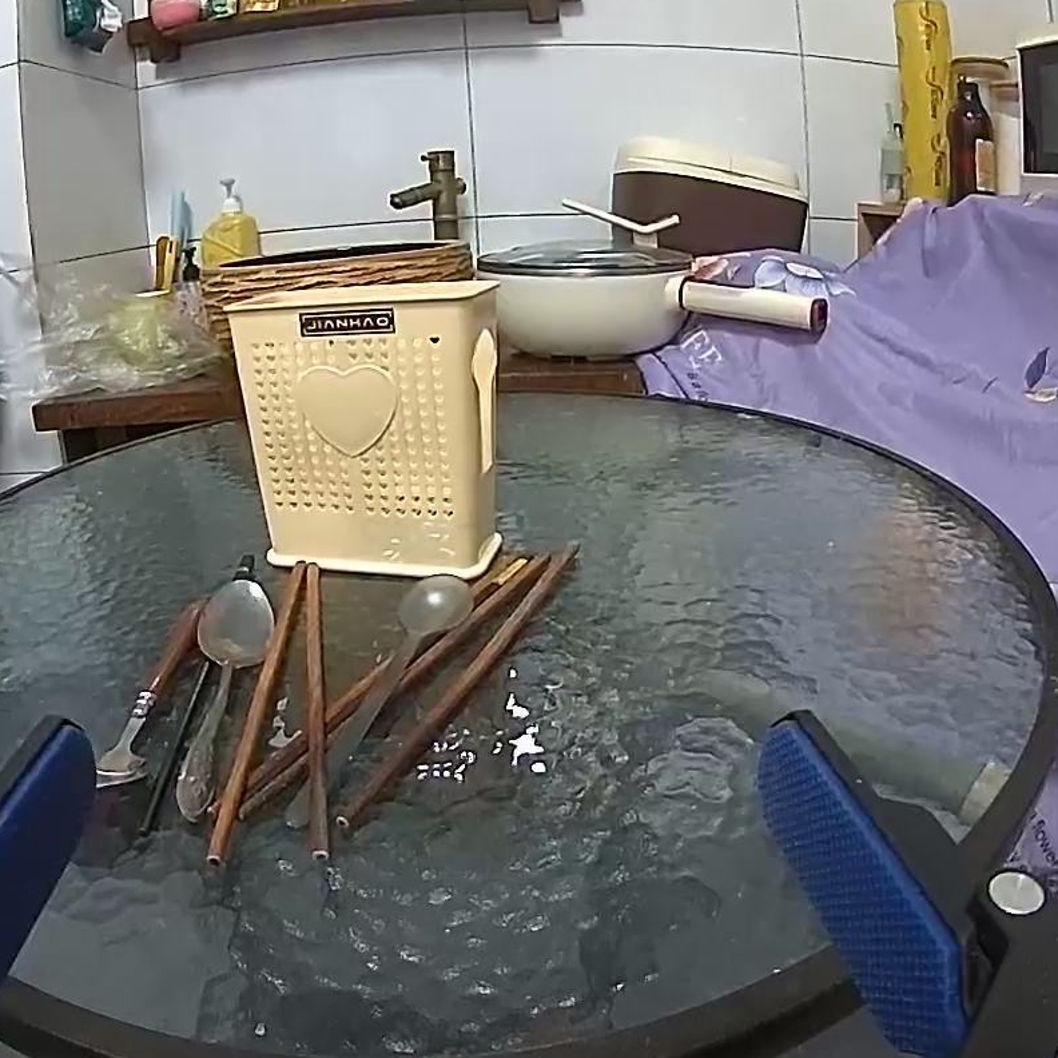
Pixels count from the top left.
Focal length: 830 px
Compared with the wood-handled metal spoon at (144, 708), is the white pot at (592, 301) further right or left in the photo?
A: left
B: right
Answer:
B
Which direction, right or left, gets the cream perforated utensil holder at (378, 428) over to the white pot at (592, 301)?
A: left
B: right
Answer:
B
Toward which side of the frame must the white pot at (592, 301) be moved to get to the long metal spoon at (231, 641)? Pick left or right.
A: right
B: left
Answer:
B
In the image, does the white pot at (592, 301) appear up or down from the long metal spoon at (231, 641)?
A: up
B: down
Answer:
A
Seen from the camera, does the long metal spoon at (231, 641) have to move closer or farther to get over to the white pot at (592, 301)?
A: farther
B: closer
Answer:
A
in the photo, does the long metal spoon at (231, 641) have to go down or up to get to the cream perforated utensil holder at (378, 428)?
A: up
B: down
Answer:
A
Does the white pot at (592, 301) have to move farther from or closer to the camera to get to the wood-handled metal spoon at (144, 708)?
A: farther
B: closer
Answer:
B
Based on the image, is the cream perforated utensil holder at (378, 428) less than 2 in across?
A: No
B: Yes
Answer:
A
